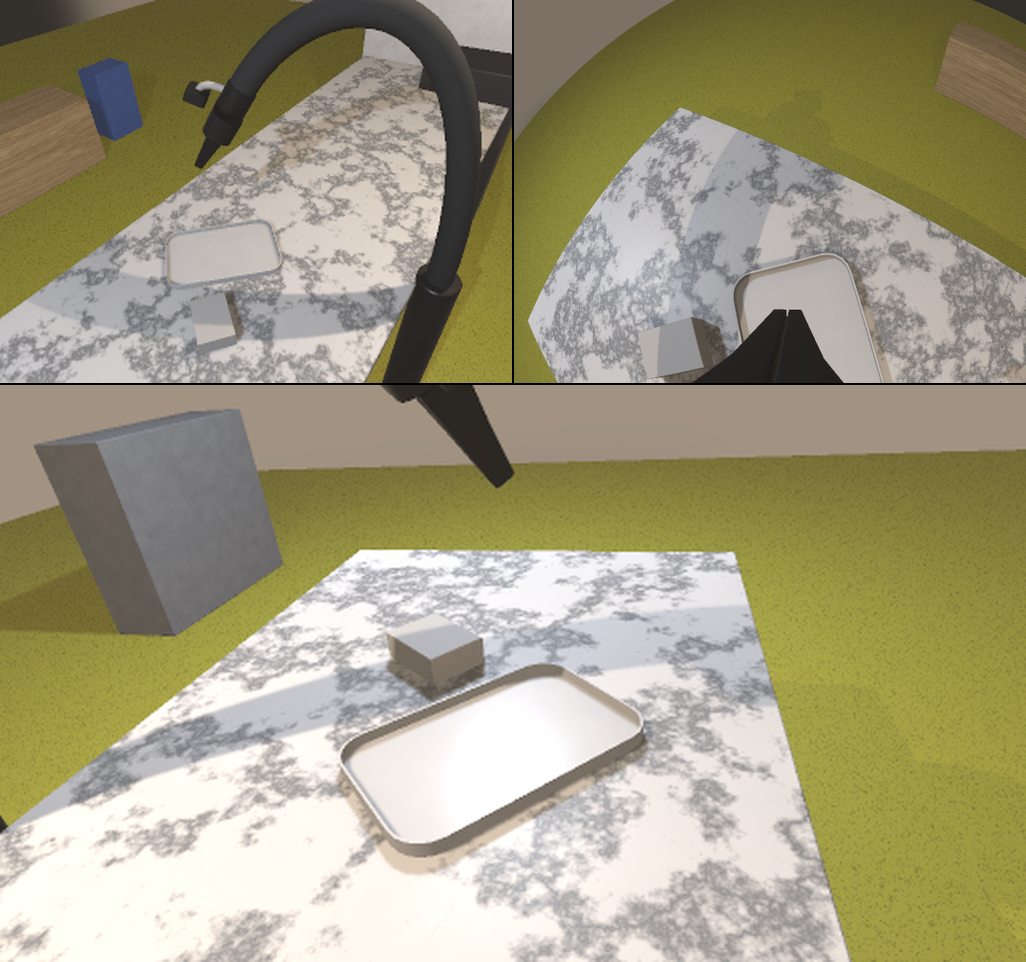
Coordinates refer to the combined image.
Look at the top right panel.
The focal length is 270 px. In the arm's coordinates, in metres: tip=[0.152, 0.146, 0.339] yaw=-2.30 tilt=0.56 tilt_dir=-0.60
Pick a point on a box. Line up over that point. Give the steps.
Box: pixel (674, 348)
Where the gripper would land: (815, 334)
Gap right in the image ~ -0.194 m
Gap up in the image ~ -0.034 m
Image right, in the arm's axes = (cos(yaw), sin(yaw)) = (cos(-2.30), sin(-2.30)) = (-0.666, -0.746)
Image up, in the arm's axes = (-sin(yaw), cos(yaw)) = (0.746, -0.666)
Move = gap right * image right + gap up * image up = -0.194 * (-0.666, -0.746) + (-0.034) * (0.746, -0.666) = (0.104, 0.167) m
Goal = tip + move = (0.152, 0.146) + (0.104, 0.167) = (0.256, 0.313) m
Length of the move = sqrt(0.104**2 + 0.167**2) = 0.197 m
Lined up before moving (within 0.02 m)? 0.197 >= 0.02, so no
